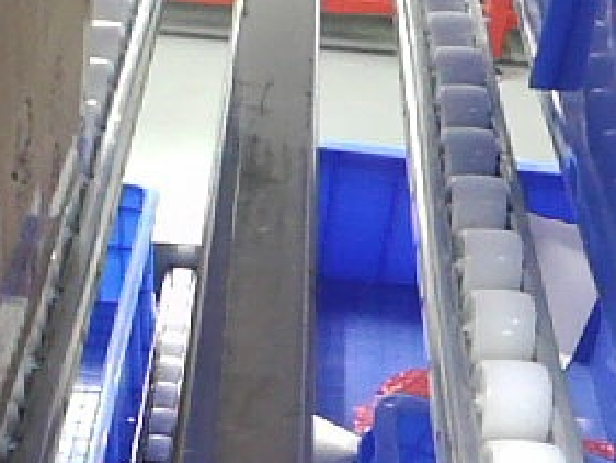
- nearer of the spot at <564, 60> and the spot at <498, 453>: The spot at <498, 453>.
- depth to the white rollers at pixel <503, 371>: 37.6 cm.
- the spot at <415, 161> depth value: 49.5 cm.
